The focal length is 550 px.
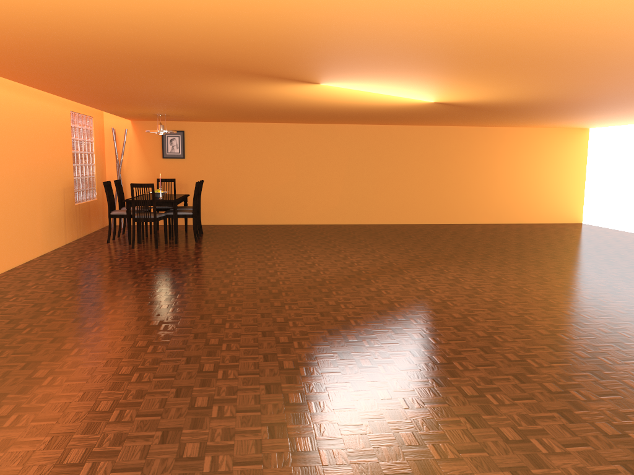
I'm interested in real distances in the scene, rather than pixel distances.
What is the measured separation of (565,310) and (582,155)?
269 inches

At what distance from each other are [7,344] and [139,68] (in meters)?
2.01

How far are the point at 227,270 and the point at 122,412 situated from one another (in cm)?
311

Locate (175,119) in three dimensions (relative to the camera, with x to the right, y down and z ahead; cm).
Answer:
(-219, -184, 851)

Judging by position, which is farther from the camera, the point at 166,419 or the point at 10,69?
the point at 10,69

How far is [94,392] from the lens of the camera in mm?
2569

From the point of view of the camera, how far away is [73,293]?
4.46 metres

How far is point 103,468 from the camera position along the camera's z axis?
194cm

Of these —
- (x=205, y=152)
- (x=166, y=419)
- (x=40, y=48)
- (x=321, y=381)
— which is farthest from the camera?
(x=205, y=152)

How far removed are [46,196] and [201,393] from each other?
4.74 m

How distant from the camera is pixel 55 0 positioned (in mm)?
2217

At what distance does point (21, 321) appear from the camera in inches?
145

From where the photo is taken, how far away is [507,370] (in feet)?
9.47

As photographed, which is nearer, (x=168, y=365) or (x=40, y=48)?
(x=168, y=365)

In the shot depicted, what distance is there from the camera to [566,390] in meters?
2.64

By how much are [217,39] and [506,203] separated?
8.01 m

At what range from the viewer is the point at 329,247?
7.01 meters

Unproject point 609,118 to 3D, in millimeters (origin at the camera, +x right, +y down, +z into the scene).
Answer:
(4073, -1660, 7645)

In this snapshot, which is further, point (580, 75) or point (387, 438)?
point (580, 75)

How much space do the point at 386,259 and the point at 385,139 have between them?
12.6 feet

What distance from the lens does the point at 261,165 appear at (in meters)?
9.27

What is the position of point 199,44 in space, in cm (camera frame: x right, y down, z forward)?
(-65, -107, 303)

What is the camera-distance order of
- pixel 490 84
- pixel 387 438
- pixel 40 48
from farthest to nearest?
pixel 490 84, pixel 40 48, pixel 387 438
